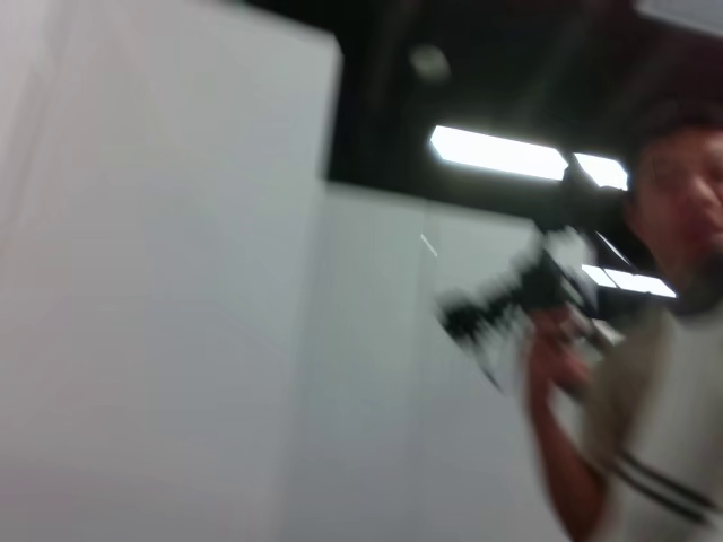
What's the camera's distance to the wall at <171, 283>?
36.5in
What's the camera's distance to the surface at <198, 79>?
40.2in
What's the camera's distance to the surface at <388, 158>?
178.3in
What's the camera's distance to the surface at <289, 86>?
41.8in
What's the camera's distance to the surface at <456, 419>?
64.4in
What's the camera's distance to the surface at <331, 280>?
66.3in
